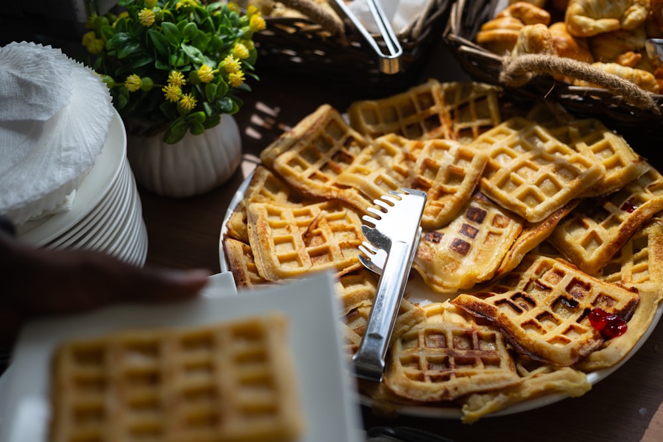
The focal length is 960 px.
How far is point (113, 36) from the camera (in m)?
0.94
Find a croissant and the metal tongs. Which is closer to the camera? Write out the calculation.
Croissant: pixel (569, 44), depth: about 102.9 cm
Metal tongs: pixel (391, 269), depth: about 87.6 cm
Depths: 87.6 < 102.9
Closer to the camera: metal tongs
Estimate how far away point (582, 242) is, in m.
0.94
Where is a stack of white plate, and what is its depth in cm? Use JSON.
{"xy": [99, 210], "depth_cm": 83.0}
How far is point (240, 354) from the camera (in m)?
0.64
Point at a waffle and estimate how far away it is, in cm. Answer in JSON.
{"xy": [549, 309], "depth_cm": 89.2}
